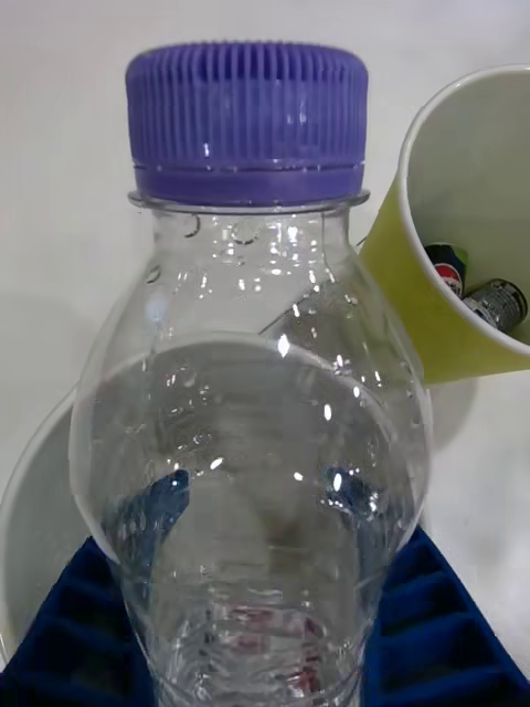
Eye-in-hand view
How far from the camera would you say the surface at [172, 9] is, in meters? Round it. 0.53 m
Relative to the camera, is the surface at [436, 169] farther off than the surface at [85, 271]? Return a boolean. False
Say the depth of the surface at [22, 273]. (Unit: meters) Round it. 0.44 m
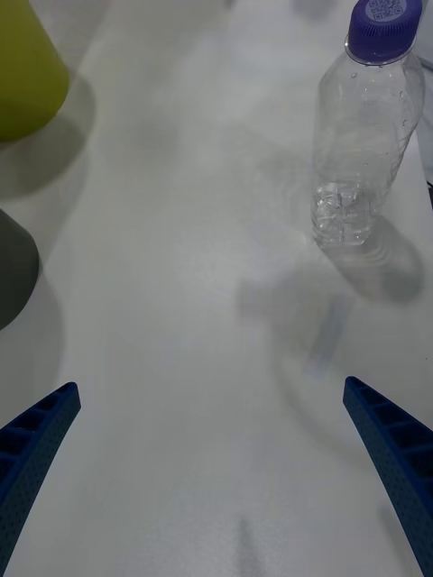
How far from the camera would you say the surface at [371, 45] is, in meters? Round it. 0.17 m
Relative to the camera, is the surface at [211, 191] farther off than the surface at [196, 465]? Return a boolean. True
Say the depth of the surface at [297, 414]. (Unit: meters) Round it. 0.31 m
